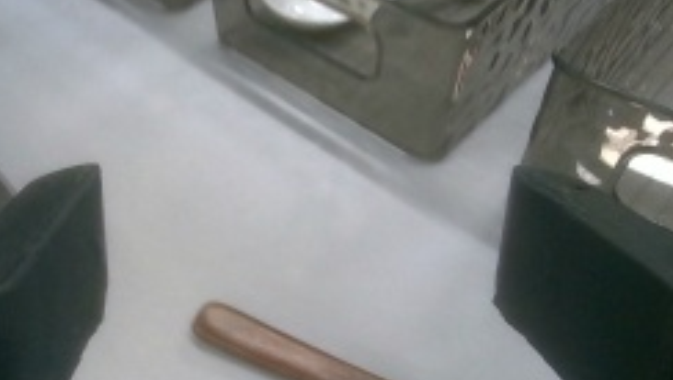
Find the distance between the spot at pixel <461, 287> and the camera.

9.6 in

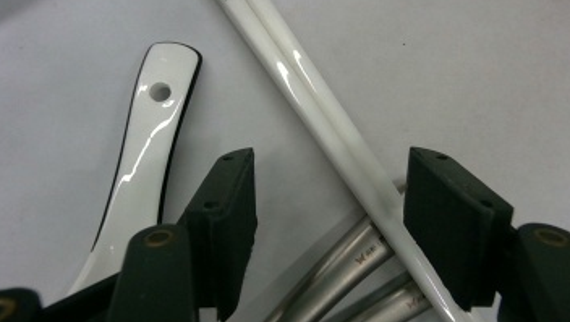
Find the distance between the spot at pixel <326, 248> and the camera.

4.8 in

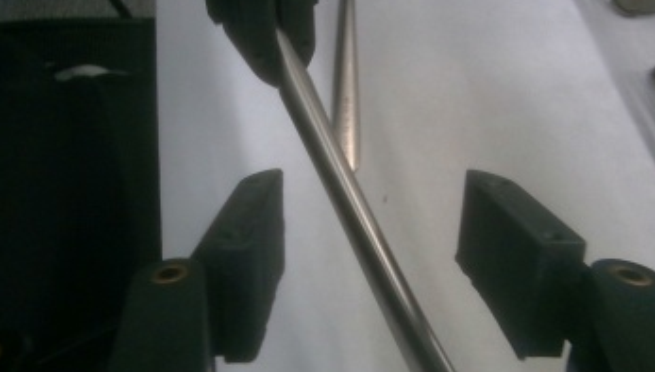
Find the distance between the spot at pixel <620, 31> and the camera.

9.1 in

